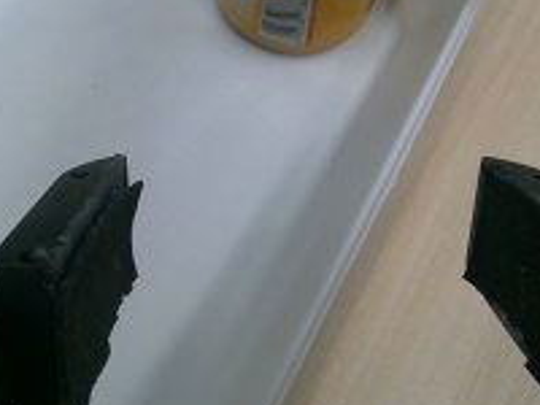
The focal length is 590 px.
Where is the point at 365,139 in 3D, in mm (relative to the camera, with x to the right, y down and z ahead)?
(32, -22, 199)

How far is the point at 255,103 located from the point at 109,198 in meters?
0.130

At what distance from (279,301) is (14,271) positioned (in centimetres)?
12.7

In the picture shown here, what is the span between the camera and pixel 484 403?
18.5 cm

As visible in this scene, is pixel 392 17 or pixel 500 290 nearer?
pixel 500 290

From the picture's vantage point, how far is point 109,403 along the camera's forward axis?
17.8 centimetres

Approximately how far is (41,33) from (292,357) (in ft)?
0.488

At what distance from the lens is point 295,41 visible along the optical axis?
20.8 centimetres

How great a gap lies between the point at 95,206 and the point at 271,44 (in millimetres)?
142

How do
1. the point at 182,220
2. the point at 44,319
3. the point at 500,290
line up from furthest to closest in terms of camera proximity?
the point at 182,220
the point at 500,290
the point at 44,319

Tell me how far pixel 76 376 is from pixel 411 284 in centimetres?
13.9

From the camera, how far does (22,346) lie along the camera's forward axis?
0.071 metres

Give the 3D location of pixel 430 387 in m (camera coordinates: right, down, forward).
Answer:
(0.049, 0.056, 0.185)

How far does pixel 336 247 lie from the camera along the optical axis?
192mm

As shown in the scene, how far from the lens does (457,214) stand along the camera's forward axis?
0.666 feet

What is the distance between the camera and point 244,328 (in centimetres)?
18.6

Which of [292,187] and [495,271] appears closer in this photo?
[495,271]

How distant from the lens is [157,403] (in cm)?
17.8

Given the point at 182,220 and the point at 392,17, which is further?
the point at 392,17

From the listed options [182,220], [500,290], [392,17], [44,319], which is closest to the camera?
[44,319]

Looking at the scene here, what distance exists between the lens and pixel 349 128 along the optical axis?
208 mm

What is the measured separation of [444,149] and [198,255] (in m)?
0.094

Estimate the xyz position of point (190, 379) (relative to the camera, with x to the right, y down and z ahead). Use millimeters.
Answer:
(-24, 53, 181)
